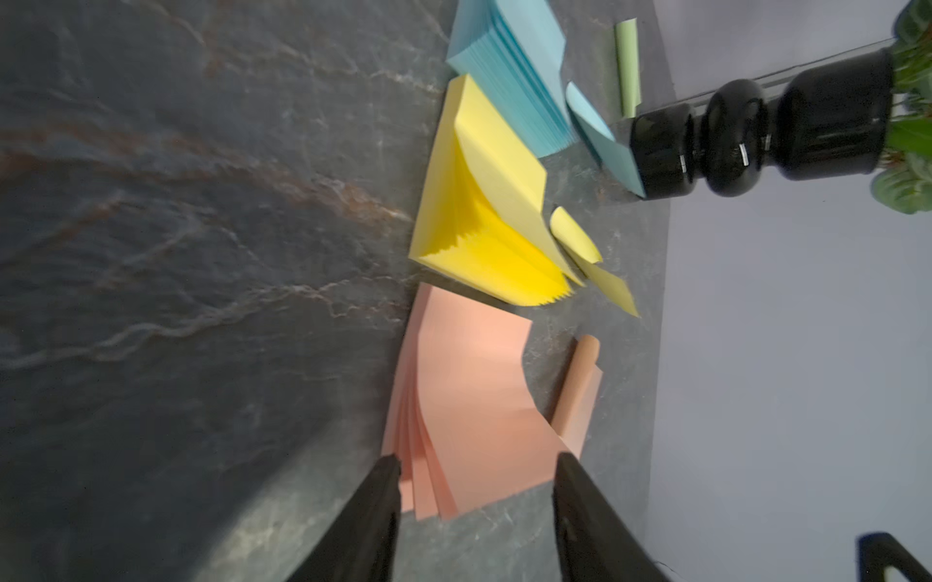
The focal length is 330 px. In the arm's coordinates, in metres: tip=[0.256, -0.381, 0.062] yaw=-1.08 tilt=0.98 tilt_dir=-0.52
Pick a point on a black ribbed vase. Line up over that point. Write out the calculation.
Black ribbed vase: at (817, 134)
Spot straight below the gripper: (436, 456)
Gap right in the picture ~ 0.317 m
Gap up in the picture ~ 0.166 m
Picture right, in the arm's axes = (cos(yaw), sin(yaw)) = (cos(-1.08), sin(-1.08)) = (0.471, -0.882)
Picture up, in the arm's axes = (-sin(yaw), cos(yaw)) = (0.882, 0.471)
Move = gap right * picture right + gap up * picture up = 0.317 * (0.471, -0.882) + 0.166 * (0.882, 0.471) = (0.296, -0.201) m
Target = tip + move = (0.256, -0.381) + (0.296, -0.201) = (0.552, -0.582) m
Distance to move = sqrt(0.296**2 + (-0.201)**2) = 0.358 m
Lined up before the move (within 0.02 m)? 0.358 >= 0.02, so no
